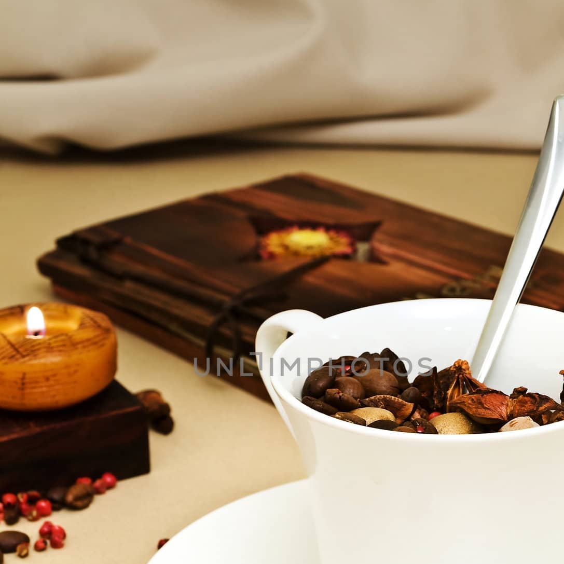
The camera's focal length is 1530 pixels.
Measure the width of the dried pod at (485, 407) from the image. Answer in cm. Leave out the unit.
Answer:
0.8
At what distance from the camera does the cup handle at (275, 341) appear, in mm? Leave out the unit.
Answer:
375
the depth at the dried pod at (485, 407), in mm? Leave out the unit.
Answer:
342
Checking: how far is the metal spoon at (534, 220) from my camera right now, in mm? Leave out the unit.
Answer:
365
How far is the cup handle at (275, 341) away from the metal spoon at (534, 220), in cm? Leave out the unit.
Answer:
6.9
